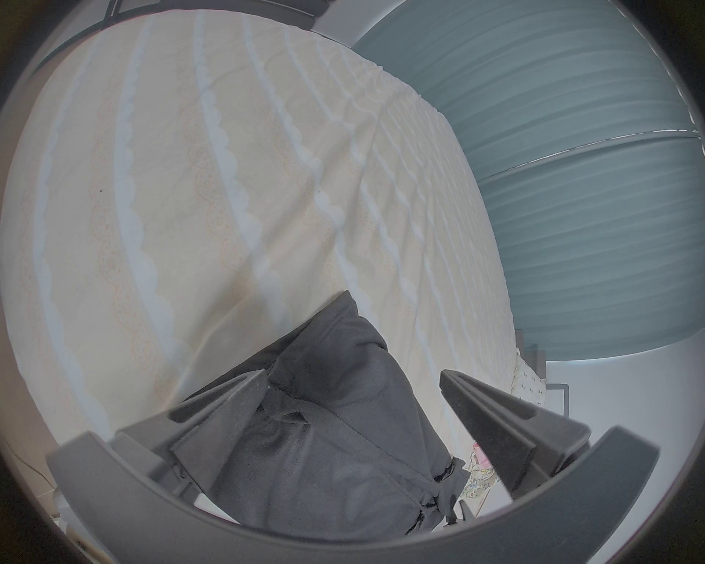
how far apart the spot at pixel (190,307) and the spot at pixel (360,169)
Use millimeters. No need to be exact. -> 212 millimetres.
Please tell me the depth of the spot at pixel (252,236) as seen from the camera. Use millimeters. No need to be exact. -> 127 millimetres.
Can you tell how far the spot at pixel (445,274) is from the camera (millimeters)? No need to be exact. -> 330 millimetres.
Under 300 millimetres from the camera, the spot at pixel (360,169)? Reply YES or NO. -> YES.
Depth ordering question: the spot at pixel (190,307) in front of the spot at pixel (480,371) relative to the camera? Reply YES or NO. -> YES.
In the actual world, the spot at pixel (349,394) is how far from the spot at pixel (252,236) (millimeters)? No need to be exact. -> 142 millimetres.
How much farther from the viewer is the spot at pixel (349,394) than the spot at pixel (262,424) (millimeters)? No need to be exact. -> 38 millimetres.
